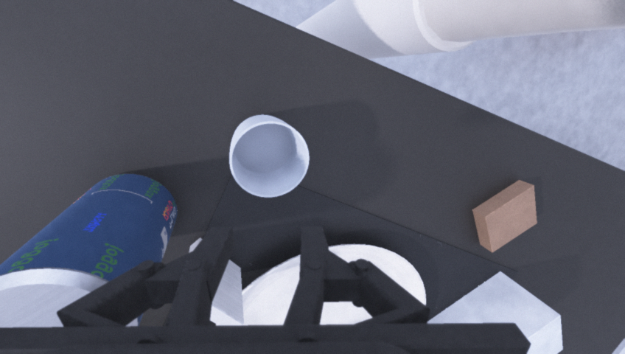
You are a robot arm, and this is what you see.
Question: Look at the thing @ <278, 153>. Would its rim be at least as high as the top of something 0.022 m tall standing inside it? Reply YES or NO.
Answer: YES

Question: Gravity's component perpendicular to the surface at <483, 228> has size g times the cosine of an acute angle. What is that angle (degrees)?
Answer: 90 deg

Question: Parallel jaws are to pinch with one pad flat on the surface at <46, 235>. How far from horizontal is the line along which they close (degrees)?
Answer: 0 deg

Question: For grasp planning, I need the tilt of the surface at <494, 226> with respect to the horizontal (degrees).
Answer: 0 deg

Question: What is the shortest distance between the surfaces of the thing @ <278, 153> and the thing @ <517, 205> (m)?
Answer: 0.253 m

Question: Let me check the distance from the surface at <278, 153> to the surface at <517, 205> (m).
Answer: 0.310 m

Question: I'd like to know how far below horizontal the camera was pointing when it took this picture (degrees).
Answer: 63 deg

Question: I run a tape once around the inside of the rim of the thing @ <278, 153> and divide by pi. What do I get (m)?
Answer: 0.055 m

